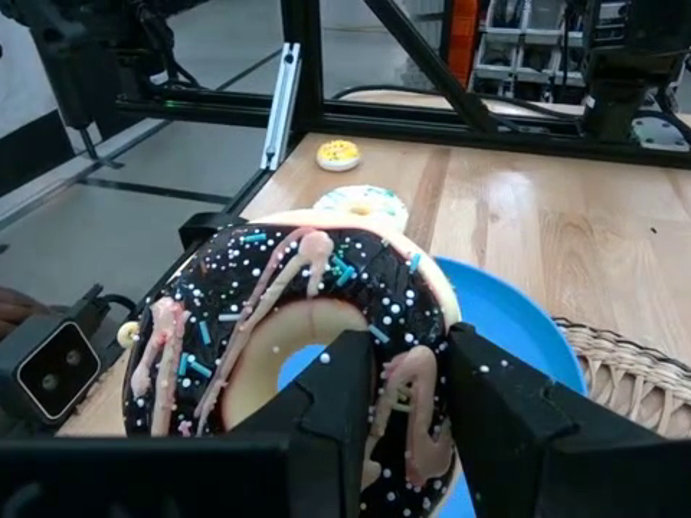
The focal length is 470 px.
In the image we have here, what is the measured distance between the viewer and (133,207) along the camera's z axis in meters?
2.17

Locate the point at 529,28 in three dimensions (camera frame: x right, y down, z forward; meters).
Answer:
(0.769, -0.967, 1.933)

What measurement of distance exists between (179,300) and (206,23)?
4.19 m

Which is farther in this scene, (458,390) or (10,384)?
(10,384)

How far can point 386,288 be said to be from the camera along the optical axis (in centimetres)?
9.7

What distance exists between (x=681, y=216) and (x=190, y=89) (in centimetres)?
61.1

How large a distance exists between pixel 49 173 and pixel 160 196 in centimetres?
54.6

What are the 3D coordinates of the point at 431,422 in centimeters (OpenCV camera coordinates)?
(1.7, 3.2, 9.2)

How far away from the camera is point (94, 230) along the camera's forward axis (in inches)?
80.09

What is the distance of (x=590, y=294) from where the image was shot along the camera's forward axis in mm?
345

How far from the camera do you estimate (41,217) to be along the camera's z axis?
2118 mm

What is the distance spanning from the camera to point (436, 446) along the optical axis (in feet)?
0.30

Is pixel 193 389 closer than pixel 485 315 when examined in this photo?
Yes

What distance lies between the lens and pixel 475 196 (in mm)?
467

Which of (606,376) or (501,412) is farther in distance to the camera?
(606,376)

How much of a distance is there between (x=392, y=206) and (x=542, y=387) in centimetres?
33.4

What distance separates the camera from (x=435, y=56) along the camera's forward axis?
520 mm

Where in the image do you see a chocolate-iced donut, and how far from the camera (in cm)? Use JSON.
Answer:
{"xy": [308, 324], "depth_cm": 9.9}
